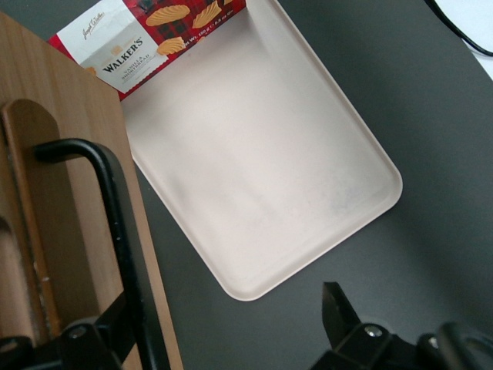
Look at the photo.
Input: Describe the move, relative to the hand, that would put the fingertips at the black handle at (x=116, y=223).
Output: left 4.5 centimeters; up 4.2 centimeters; back 2.9 centimeters
